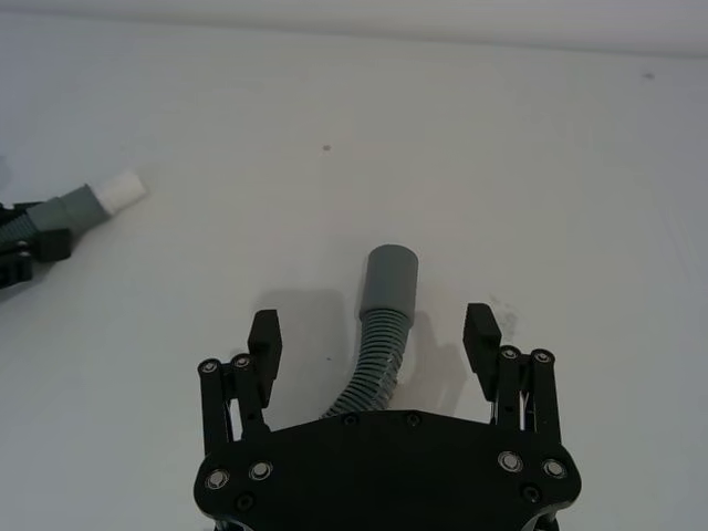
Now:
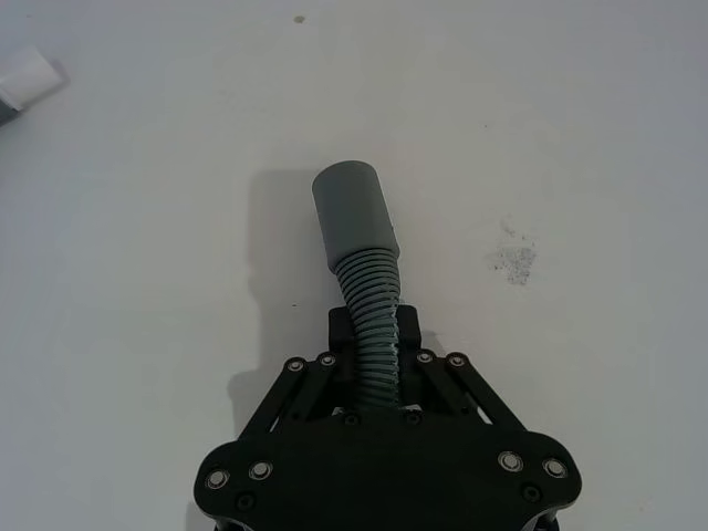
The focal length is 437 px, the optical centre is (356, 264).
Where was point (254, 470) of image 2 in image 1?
on the gripper
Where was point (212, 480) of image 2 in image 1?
on the gripper
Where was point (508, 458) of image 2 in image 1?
on the gripper
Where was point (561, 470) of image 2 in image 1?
on the gripper
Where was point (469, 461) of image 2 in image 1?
on the gripper
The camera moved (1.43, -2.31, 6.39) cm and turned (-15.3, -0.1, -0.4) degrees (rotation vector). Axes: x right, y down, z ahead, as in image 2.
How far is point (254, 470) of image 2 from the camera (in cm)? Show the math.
In image 1: it moves with the camera, so can't triangulate
Depth by eye ≈ 10.5 cm
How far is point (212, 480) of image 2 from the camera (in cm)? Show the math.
In image 1: it moves with the camera, so can't triangulate
Depth by eye ≈ 10.3 cm
